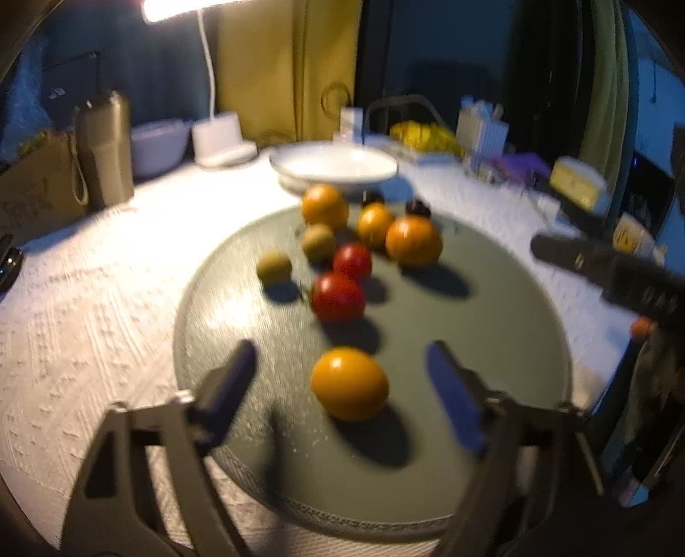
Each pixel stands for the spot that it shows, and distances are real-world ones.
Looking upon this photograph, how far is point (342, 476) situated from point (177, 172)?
465mm

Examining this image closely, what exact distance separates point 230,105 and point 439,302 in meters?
0.485

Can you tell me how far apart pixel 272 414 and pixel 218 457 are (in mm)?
37

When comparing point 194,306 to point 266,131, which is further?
point 266,131

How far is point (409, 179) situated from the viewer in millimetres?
380

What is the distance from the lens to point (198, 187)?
0.309m

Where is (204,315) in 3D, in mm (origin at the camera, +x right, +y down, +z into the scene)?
(-91, 25, 157)

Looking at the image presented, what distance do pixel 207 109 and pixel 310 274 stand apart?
400 millimetres

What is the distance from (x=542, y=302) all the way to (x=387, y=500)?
213 millimetres

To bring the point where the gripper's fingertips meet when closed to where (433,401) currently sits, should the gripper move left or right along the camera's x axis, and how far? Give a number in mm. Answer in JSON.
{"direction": "right", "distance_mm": 51}

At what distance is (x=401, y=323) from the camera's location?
0.167 m

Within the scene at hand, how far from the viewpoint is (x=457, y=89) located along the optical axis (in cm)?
58.1

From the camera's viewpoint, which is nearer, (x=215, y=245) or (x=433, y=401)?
(x=433, y=401)

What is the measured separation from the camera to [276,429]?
11.0 cm

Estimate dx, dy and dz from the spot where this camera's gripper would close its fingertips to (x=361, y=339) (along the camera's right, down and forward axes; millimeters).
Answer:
(13, 3, 25)

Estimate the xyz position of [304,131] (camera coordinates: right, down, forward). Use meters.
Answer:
(-0.075, -0.300, 0.478)

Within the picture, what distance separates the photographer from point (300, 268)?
0.657 feet

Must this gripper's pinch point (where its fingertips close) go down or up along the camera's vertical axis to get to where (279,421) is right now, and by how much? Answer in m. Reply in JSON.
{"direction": "down", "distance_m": 0.036}

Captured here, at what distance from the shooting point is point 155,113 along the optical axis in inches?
13.79

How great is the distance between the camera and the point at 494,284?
20.4 centimetres

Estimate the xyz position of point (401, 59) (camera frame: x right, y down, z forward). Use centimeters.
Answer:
(15.3, -54.9, 47.9)

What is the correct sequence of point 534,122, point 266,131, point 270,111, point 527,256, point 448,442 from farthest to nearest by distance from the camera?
point 534,122
point 266,131
point 270,111
point 527,256
point 448,442

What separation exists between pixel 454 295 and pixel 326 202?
127 mm

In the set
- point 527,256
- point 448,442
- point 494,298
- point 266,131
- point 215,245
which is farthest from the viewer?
point 266,131

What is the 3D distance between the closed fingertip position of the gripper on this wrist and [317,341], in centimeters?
2.6

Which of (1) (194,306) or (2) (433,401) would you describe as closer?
(2) (433,401)

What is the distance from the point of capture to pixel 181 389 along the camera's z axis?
11.7cm
